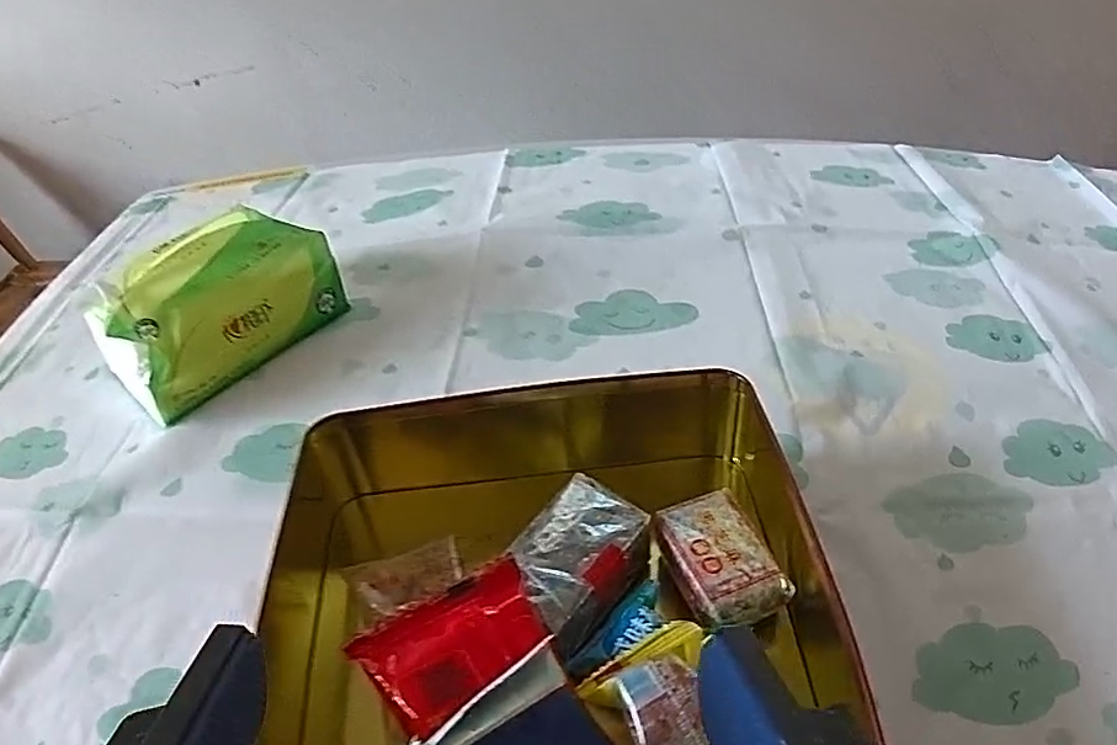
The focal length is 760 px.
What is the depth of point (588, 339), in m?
0.393
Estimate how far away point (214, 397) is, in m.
0.404
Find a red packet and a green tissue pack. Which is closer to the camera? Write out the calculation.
Red packet: at (432, 658), depth ≈ 22.2 cm
Green tissue pack: at (213, 302), depth ≈ 38.8 cm
Comparison: 22.2 < 38.8
Closer to the camera: red packet
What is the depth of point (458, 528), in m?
0.308
